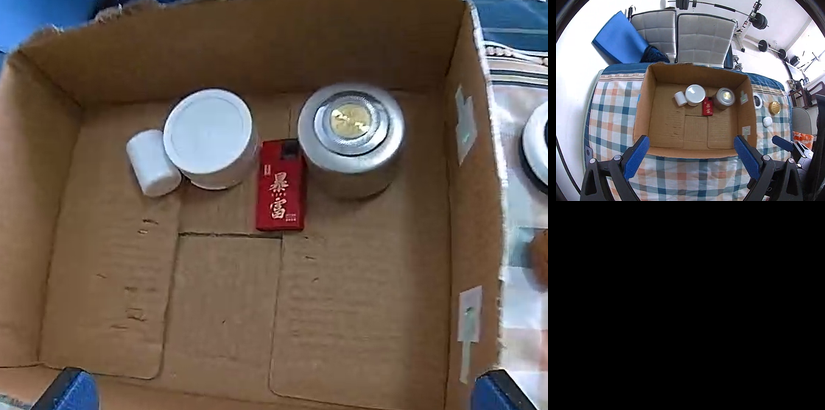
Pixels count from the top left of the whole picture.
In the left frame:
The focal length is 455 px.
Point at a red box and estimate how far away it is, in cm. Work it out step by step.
Position in the image: (280, 194)
Edges: (257, 185), (305, 187)
Size in the image = √((305 − 257)² + (187 − 185)²) = 48 px
True size ≈ 3.4 cm
Distance = focal length × true size ÷ size in the image = 455 × 3.4 ÷ 48 = 32.2 cm
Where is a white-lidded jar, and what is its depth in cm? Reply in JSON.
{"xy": [209, 137], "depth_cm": 30.7}
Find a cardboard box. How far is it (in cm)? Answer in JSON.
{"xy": [475, 185], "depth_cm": 23.7}
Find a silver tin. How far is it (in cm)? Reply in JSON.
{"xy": [351, 125], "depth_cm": 26.7}
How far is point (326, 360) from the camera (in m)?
0.293
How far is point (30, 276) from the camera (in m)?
0.327
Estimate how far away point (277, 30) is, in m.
0.273
